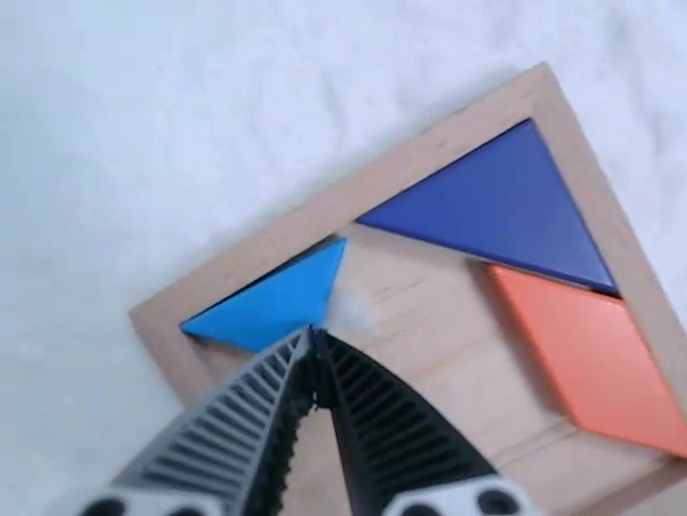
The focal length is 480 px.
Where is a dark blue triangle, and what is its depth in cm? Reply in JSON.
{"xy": [494, 210], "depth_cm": 11.4}
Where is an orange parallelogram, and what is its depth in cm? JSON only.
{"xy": [592, 361], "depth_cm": 11.9}
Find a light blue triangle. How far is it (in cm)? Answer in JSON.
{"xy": [275, 303], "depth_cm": 11.9}
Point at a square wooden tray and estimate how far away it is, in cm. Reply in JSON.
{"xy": [429, 149], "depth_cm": 11.4}
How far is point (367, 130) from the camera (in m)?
0.122
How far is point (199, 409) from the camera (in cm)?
9.6
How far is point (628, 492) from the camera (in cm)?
12.7
